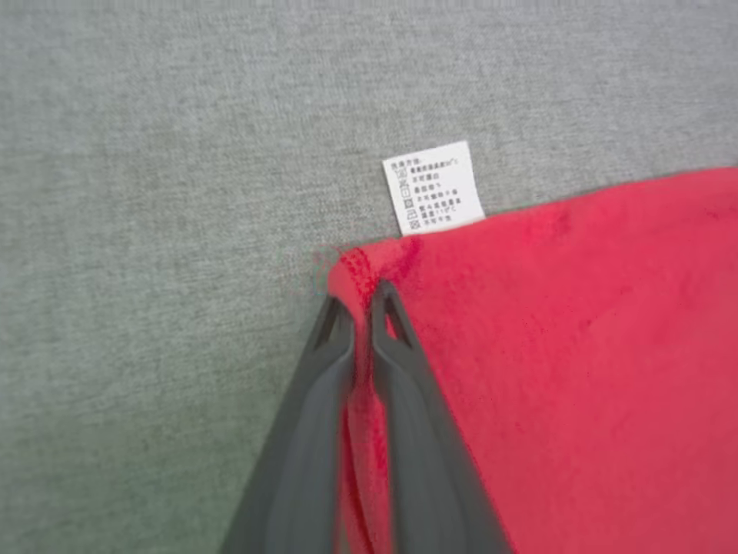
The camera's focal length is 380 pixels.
Of pixel 690,432 and pixel 147,282, which lies nearer to the camera?
pixel 147,282

In this photo, does pixel 709,474 lie less than 8 cm from the point the shot was taken from? Return a boolean.
False

quick q: pixel 194,528 farther from cam than pixel 689,418? Return a boolean.
False

What is the depth value of pixel 320,282, in centimeters? Digits only.
10.5

Based on this photo, what's the distance between pixel 320,282 and pixel 709,474, in centimeters? Digits only.
14.0

For this image, determine the depth of pixel 250,447. Measure in centimeters. Digits only.
9.9

